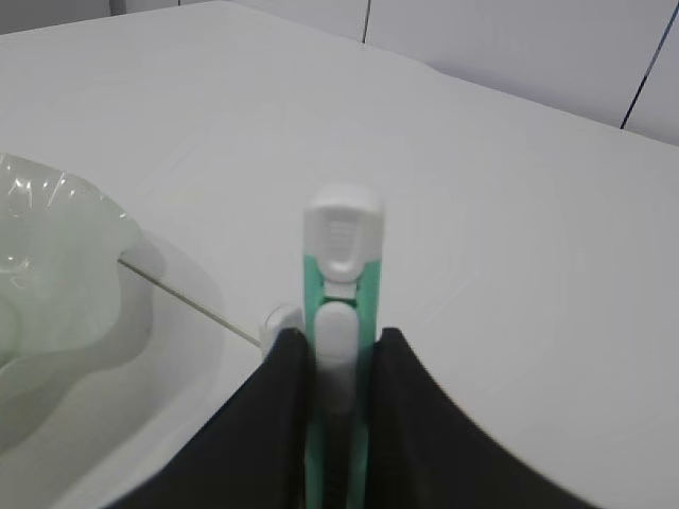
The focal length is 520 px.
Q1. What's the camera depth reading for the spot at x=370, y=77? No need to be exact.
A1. 71 centimeters

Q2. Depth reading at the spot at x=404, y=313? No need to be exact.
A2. 34 centimeters

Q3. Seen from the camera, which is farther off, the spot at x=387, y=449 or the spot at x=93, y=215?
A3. the spot at x=93, y=215

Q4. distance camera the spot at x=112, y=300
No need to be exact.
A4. 25 centimeters

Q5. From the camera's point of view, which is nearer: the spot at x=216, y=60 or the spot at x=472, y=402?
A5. the spot at x=472, y=402

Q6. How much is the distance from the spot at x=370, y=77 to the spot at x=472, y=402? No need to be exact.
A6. 52 centimeters

